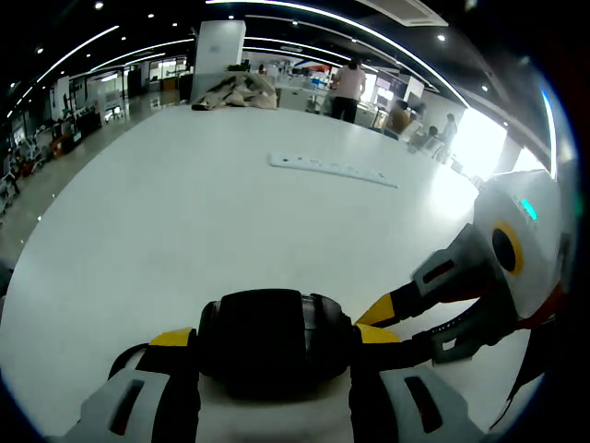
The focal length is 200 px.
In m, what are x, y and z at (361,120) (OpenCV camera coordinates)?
(1.338, -1.928, 2.708)

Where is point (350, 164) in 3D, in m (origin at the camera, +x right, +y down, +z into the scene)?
(0.155, -0.159, 0.408)

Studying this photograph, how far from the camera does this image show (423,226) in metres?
0.301

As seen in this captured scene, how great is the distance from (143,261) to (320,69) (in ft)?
20.181

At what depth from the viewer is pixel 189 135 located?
0.389m

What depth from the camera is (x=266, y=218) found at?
0.767 ft

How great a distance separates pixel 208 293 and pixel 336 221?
181mm

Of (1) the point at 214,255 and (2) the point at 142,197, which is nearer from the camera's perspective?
(1) the point at 214,255

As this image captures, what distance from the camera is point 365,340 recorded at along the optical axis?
81 mm

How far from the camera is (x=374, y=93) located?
2.637 m

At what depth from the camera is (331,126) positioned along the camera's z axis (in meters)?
0.657

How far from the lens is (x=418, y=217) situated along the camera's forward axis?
1.048 feet

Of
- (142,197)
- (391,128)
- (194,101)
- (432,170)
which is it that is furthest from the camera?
(391,128)

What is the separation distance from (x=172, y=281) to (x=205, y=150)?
0.905 ft

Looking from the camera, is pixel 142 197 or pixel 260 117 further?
pixel 260 117

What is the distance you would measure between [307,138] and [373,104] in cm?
351.8

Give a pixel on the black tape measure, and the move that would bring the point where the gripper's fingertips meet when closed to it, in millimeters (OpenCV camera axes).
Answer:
(277, 318), offset (-5, -27, -48)

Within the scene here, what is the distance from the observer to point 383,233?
258 mm
